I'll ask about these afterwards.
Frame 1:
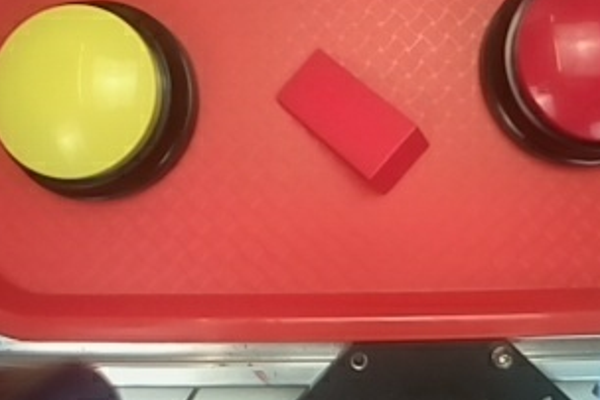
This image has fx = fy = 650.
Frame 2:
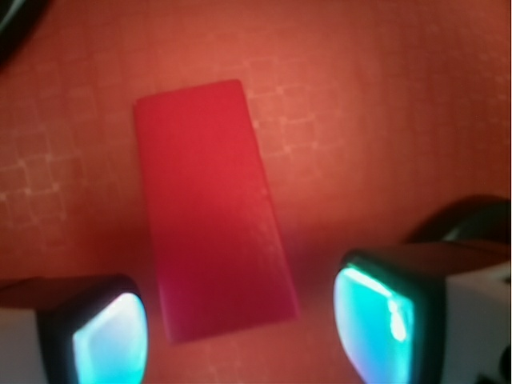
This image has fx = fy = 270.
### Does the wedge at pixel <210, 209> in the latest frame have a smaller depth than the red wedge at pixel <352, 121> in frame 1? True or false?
true

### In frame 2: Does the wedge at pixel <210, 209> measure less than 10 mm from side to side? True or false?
false

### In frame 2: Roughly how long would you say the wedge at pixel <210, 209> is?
58 mm

